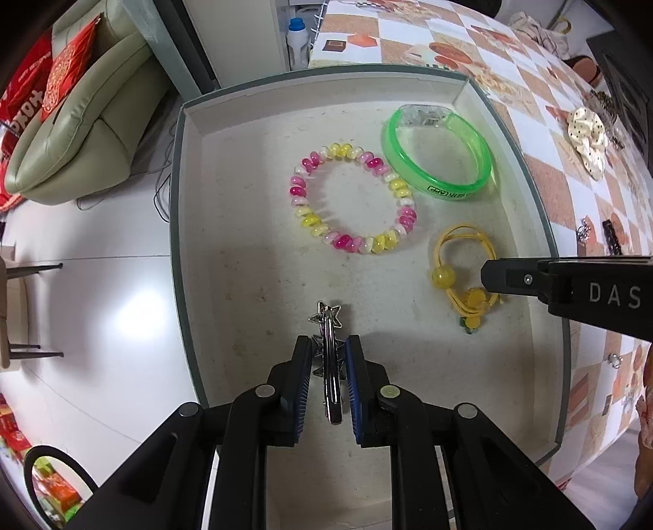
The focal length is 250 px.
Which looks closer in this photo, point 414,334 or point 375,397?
point 375,397

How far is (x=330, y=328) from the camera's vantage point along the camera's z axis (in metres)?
0.128

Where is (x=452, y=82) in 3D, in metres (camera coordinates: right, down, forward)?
(0.095, -0.152, 0.133)

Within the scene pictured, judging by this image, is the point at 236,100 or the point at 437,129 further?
the point at 437,129

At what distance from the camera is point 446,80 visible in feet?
0.431

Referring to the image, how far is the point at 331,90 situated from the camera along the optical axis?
140 mm

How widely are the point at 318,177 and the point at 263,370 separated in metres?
0.116

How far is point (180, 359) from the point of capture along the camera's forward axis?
0.691 meters

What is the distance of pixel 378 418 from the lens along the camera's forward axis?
66 millimetres

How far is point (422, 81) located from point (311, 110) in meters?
0.088

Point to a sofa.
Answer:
(82, 122)

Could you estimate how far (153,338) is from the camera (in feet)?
2.282

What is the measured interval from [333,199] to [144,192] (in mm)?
992

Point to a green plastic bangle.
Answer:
[439,153]

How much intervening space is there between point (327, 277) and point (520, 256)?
0.138 meters

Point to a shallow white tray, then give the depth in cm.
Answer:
(229, 228), 14.1 cm

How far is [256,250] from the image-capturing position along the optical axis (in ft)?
0.455

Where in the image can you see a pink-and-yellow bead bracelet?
[352,199]

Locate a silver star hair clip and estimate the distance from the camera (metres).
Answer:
(326, 326), 0.128 metres

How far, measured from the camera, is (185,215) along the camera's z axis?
119 millimetres

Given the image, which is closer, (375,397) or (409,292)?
(375,397)

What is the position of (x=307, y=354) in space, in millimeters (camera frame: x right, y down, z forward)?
(-9, 32, 103)
